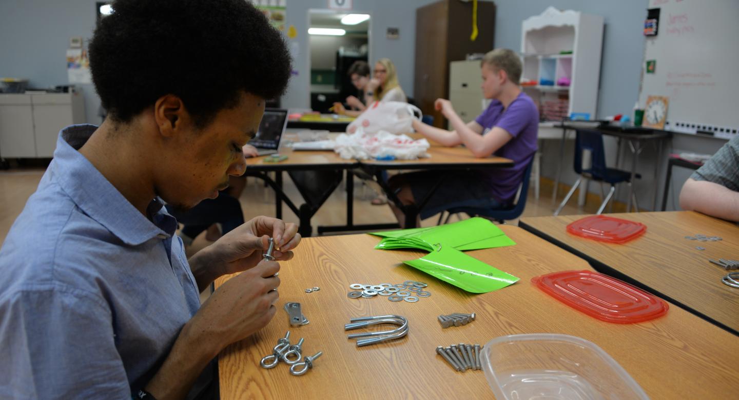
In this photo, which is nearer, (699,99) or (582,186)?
(699,99)

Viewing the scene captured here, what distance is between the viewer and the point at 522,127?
2.87 metres

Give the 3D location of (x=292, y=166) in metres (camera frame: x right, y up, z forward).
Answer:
(-0.39, 0.17, 2.62)

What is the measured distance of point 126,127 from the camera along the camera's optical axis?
29.2 inches

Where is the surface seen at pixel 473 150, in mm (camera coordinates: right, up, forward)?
(583, 279, 2900)

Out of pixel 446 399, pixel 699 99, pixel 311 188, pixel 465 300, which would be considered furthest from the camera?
pixel 699 99

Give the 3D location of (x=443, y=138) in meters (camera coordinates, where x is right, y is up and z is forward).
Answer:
(0.47, 0.40, 3.33)

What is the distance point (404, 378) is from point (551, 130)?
490 centimetres

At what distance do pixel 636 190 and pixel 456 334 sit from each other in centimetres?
443

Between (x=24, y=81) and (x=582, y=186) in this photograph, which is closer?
(x=582, y=186)

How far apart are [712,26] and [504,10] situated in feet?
10.5

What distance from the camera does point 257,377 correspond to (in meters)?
0.78

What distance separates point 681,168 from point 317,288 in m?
4.15

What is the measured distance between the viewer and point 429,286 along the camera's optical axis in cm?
114

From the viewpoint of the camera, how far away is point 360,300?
1051 mm

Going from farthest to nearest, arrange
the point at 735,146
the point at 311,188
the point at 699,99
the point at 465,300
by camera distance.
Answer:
the point at 699,99, the point at 311,188, the point at 735,146, the point at 465,300

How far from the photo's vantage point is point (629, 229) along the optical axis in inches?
58.4

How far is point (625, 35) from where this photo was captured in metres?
4.71

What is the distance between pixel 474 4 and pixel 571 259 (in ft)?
20.5

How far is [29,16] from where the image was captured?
693 centimetres

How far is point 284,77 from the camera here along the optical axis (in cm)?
84

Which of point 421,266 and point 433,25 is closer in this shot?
point 421,266

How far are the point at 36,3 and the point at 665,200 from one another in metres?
7.78
